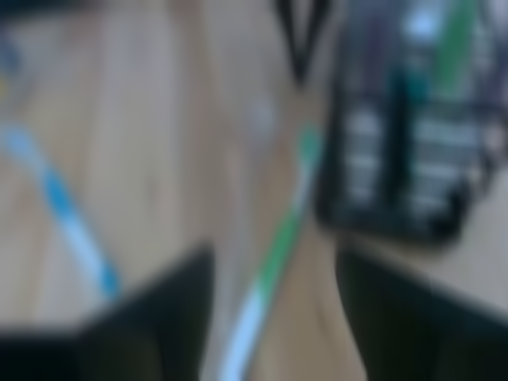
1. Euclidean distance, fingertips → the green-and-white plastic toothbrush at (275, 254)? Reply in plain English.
I estimate 9.4 cm.
